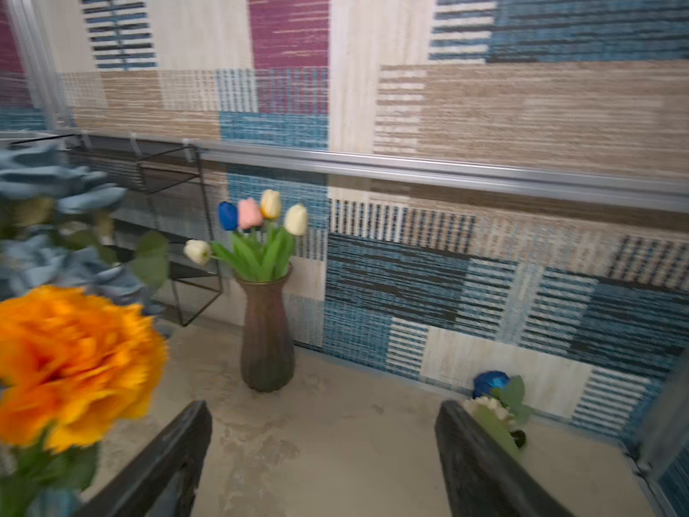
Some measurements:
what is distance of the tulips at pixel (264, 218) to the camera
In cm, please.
45.4cm.

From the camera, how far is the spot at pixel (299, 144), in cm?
Estimated at 49.8cm.

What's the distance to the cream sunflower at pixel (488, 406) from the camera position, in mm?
Looks like 444mm.

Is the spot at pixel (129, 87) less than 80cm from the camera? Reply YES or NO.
YES.

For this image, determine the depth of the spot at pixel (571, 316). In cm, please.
Approximately 48.6cm.

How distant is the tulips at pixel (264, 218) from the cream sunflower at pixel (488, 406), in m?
About 0.426m, straight-line.

